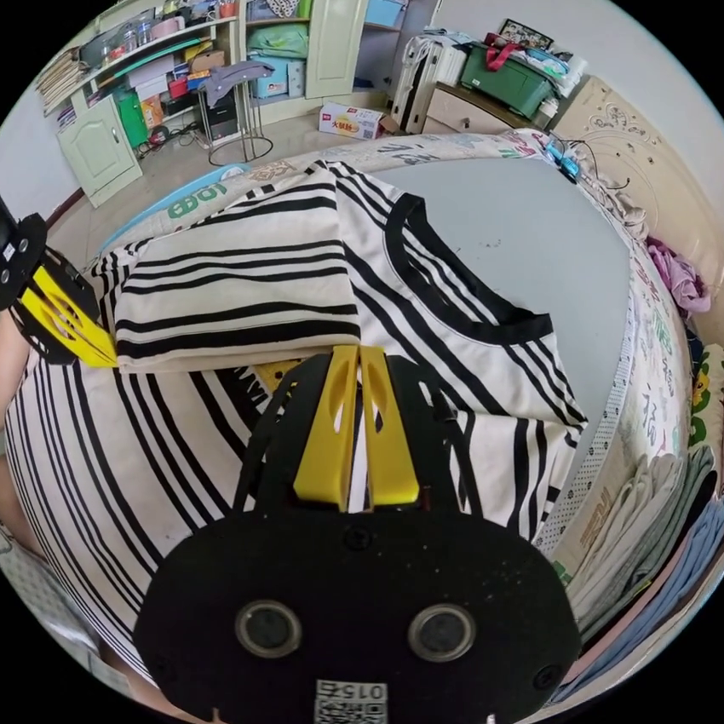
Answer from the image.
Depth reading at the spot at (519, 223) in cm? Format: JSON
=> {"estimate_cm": 33.9}
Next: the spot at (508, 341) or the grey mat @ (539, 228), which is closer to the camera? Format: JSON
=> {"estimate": "spot at (508, 341)"}
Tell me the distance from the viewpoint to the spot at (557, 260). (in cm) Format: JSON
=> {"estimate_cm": 32.9}
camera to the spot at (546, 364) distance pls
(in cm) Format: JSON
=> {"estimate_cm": 23.5}
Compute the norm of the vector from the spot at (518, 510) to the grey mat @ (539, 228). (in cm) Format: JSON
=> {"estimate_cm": 48.5}
